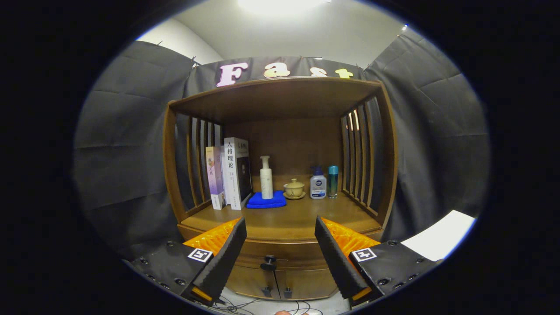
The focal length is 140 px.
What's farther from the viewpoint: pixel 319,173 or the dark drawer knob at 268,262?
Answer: Between pixel 319,173 and the dark drawer knob at 268,262, the object deeper in the scene is pixel 319,173.
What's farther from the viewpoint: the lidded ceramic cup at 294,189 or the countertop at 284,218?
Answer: Between the lidded ceramic cup at 294,189 and the countertop at 284,218, the object deeper in the scene is the lidded ceramic cup.
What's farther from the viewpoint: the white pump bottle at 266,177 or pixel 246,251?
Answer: Between the white pump bottle at 266,177 and pixel 246,251, the object deeper in the scene is the white pump bottle at 266,177.
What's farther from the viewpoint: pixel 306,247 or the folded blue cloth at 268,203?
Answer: Between pixel 306,247 and the folded blue cloth at 268,203, the object deeper in the scene is the folded blue cloth at 268,203.
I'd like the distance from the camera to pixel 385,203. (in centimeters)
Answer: In camera coordinates, pixel 385,203 has a depth of 25.8 centimeters.
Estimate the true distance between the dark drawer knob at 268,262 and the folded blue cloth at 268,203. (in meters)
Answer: Straight-line distance, the dark drawer knob at 268,262 to the folded blue cloth at 268,203: 0.232 meters.
